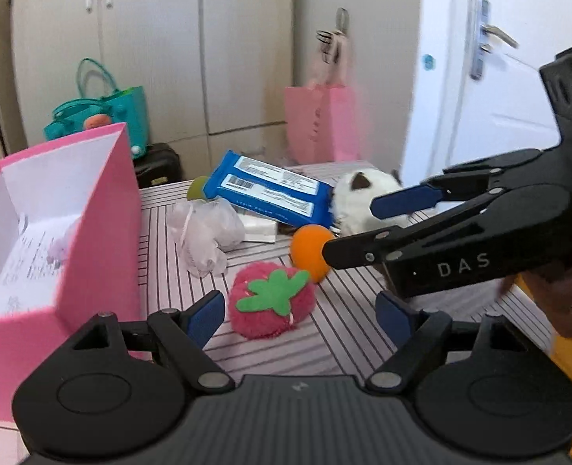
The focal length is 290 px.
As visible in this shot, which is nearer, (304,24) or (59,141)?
(59,141)

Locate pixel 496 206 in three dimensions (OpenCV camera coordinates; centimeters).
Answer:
(9.2, -1.1, 10.5)

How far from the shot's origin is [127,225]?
24.3cm

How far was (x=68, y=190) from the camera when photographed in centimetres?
29.7

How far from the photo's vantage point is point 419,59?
1.580 ft

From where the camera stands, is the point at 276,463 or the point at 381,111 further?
the point at 381,111

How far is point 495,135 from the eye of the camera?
64.2cm

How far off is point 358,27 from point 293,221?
0.659m

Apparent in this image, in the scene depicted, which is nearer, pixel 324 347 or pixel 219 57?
pixel 324 347

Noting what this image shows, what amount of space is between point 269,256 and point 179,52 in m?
0.898

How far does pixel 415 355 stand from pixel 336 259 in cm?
10.3

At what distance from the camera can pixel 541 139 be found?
2.312ft

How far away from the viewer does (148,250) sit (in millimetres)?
282

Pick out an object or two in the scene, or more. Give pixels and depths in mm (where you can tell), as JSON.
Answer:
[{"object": "orange sponge", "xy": [308, 251], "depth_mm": 239}, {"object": "green ball", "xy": [198, 188]}, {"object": "striped table", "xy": [333, 338], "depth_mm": 204}, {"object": "pink strawberry plush", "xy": [271, 298], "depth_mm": 192}]

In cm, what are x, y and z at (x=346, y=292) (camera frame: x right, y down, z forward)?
(5.1, 5.1, 24.1)

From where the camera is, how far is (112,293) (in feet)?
0.515

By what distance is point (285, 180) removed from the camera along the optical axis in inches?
12.21
